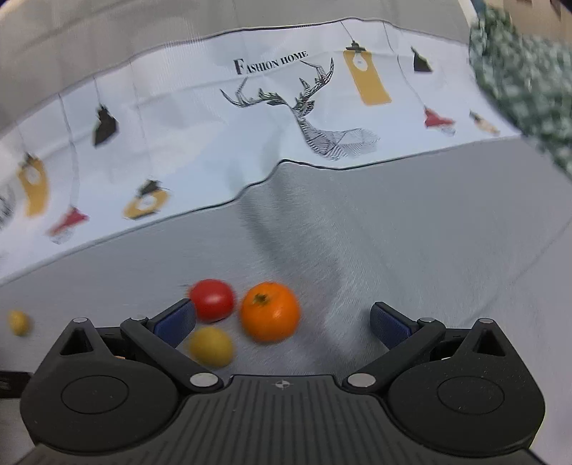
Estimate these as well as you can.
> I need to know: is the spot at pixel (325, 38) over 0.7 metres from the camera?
No
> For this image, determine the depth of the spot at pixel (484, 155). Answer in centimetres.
31.5 centimetres
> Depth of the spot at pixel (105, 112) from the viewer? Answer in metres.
0.321 metres
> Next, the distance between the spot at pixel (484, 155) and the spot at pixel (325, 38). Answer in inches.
13.0 inches
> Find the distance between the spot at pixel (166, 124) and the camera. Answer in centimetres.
34.7 centimetres
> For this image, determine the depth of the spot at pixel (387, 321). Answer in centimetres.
11.2 centimetres
